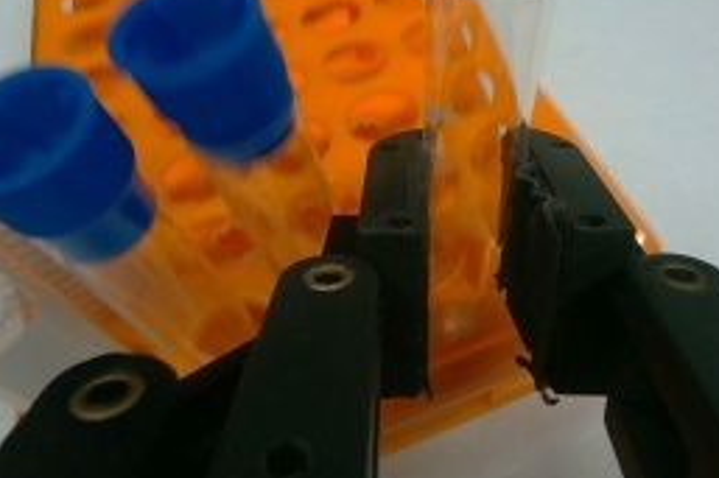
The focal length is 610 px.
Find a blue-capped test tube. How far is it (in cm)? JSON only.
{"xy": [34, 155], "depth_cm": 6.6}
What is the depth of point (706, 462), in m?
0.05
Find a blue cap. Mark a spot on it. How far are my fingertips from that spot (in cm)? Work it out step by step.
Where the fingertips would meet: at (463, 203), depth ≈ 11.4 cm
Blue cap: at (194, 48), depth ≈ 7.0 cm
Ahead = object depth - fingertip depth = 7.0 - 11.4 = -4.4 cm
Right of the fingertips ≈ -3.5 cm
Down from the fingertips ≈ -2.1 cm
Straight-line distance = √(ahead² + right² + down²) = √((-4.4)² + (-3.5)² + (-2.1)²) = 6.0 cm
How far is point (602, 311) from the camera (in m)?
0.07
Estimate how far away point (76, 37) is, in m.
0.18
